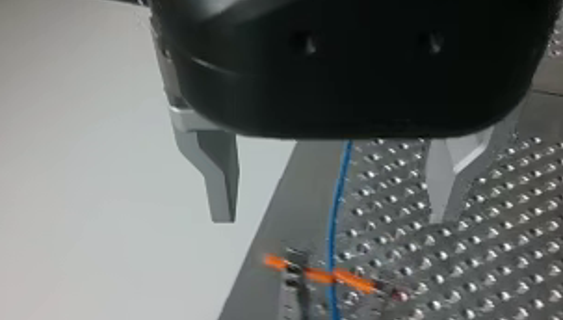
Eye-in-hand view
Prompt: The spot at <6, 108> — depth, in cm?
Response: 155.9

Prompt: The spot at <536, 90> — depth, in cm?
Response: 50.1

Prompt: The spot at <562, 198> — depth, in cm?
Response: 40.9

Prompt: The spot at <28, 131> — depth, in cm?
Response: 150.1

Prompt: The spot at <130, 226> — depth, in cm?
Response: 127.8

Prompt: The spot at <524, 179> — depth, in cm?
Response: 42.2

